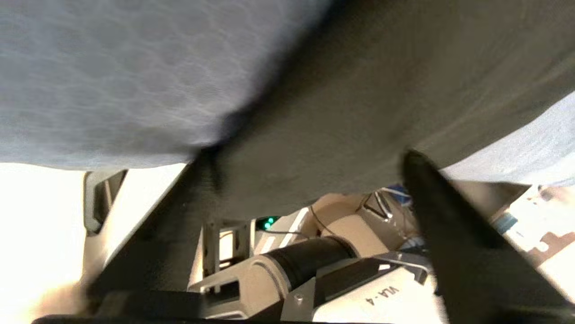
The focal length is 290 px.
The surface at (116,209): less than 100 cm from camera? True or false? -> True.
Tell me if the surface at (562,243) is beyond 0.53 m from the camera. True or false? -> True.
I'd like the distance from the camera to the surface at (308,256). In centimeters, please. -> 43.0 cm.
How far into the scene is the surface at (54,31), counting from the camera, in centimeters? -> 6.1 cm.
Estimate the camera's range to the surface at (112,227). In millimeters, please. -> 521 mm.
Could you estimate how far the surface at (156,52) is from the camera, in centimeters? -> 7.3 cm.
